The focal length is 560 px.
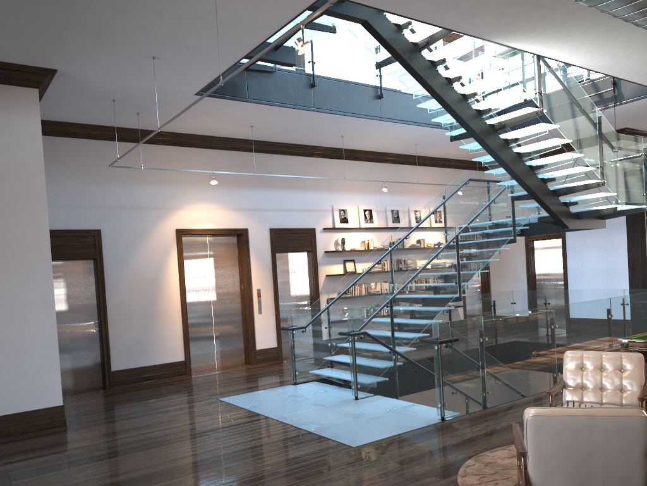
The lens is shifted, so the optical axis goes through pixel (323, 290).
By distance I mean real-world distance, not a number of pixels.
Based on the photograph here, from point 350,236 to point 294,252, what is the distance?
143 centimetres

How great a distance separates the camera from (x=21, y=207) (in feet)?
22.1

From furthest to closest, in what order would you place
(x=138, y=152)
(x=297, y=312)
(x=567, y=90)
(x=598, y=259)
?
(x=598, y=259)
(x=297, y=312)
(x=138, y=152)
(x=567, y=90)

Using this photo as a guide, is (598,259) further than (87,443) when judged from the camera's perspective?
Yes

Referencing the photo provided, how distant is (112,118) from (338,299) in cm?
465

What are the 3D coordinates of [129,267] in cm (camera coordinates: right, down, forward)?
(-337, -41, 971)

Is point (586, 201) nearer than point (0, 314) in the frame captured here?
No

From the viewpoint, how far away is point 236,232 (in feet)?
35.7

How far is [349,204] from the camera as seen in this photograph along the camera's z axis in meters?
12.5

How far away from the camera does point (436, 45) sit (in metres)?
10.9

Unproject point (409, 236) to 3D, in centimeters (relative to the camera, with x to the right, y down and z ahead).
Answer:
(158, -99, 1029)

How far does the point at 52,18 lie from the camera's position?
5.52 metres

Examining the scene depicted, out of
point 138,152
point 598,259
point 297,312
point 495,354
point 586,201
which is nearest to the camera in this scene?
point 495,354

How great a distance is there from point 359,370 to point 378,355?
371mm

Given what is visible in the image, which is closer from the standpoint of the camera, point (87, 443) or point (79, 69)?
point (87, 443)

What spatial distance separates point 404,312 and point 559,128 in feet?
10.9

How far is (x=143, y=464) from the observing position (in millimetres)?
5398

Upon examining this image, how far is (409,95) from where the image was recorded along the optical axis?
1046 centimetres

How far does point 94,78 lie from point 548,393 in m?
6.49

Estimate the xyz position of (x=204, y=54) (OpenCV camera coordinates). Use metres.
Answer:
(-1.41, -2.79, 6.62)

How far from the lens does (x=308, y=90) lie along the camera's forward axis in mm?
9148

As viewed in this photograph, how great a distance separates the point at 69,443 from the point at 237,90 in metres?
5.41

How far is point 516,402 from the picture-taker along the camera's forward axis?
22.5 feet
